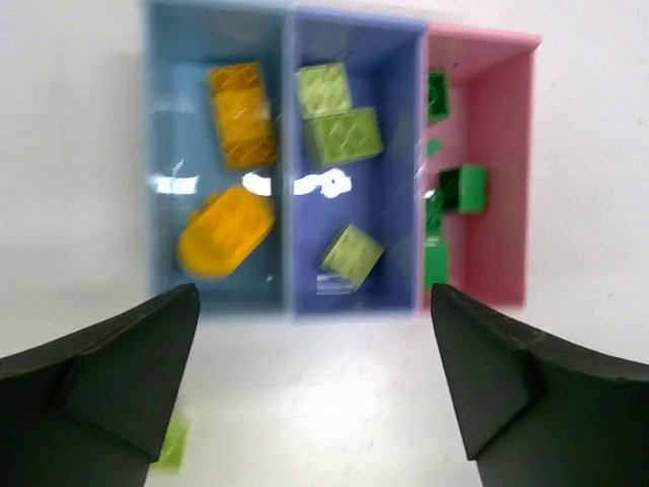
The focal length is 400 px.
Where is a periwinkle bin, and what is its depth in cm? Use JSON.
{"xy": [370, 193], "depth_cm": 29.6}
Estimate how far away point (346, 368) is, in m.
0.307
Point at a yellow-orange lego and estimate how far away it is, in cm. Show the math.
Location: (221, 233)
Edge pixels: (186, 269), (259, 195)
Size in pixels = √((259 − 186)² + (269 − 195)²) = 104 px
Physical size ≈ 6.5 cm
Distance = focal length × physical size / size in pixels = 400 × 6.5 / 104 = 25.0 cm
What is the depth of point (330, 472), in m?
0.311
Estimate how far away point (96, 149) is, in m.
0.261
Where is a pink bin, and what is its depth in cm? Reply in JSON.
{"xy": [488, 65], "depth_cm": 26.8}
